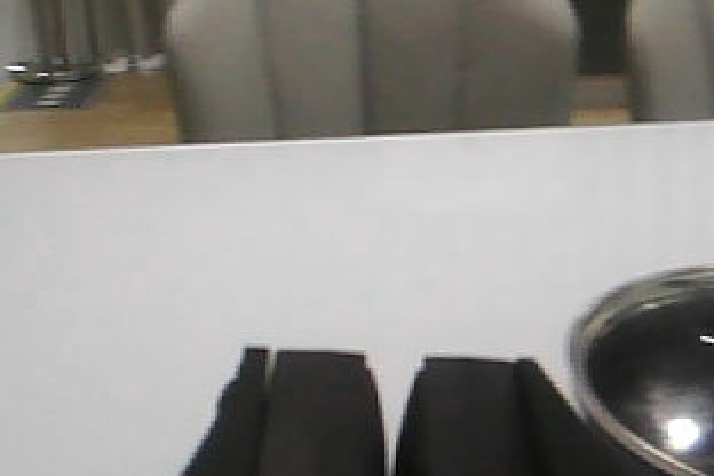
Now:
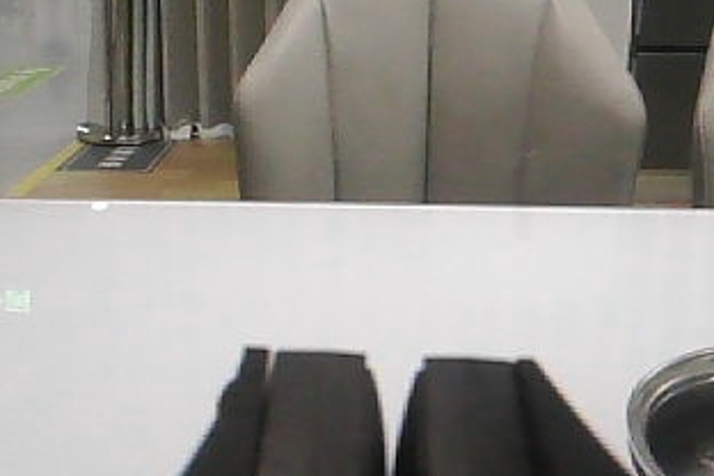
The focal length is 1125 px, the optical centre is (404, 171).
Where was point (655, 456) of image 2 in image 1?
[598, 392]
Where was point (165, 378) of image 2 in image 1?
[121, 338]
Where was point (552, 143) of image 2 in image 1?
[487, 61]
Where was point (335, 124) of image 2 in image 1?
[269, 57]
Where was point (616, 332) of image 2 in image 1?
[560, 256]
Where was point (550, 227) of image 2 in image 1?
[490, 153]
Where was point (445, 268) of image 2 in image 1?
[389, 203]
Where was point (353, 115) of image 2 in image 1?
[287, 46]
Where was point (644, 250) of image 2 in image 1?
[583, 170]
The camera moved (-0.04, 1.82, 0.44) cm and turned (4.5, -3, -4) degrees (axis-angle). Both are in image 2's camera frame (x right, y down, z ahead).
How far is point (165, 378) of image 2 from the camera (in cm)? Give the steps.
In image 1: (121, 338)
Lens distortion: small
Corrected for the turn = (121, 338) rotated by (-4.5, 3, 4) degrees = (165, 409)
Shift in y = 409 − 378 = 31 px
Pixels from centre = 409 − 171 = 238 px
Depth = (focal length × move down − pixels from centre × move ahead) / shift = (1125 × 1.82 − 238 × 0.44) / 31 = (2047.5 − 104.72) / 31 = 1942.78 / 31 = 62.7 cm
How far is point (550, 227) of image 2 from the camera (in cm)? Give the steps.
In image 1: (490, 153)
Lens distortion: small
Corrected for the turn = (490, 153) rotated by (-4.5, 3, 4) degrees = (548, 250)
Shift in y = 250 − 227 = 23 px
Pixels from centre = 250 − 171 = 79 px
Depth = (focal length × move down − pixels from centre × move ahead) / shift = (1125 × 1.82 − 79 × 0.44) / 23 = (2047.5 − 34.76) / 23 = 2012.74 / 23 = 87.5 cm
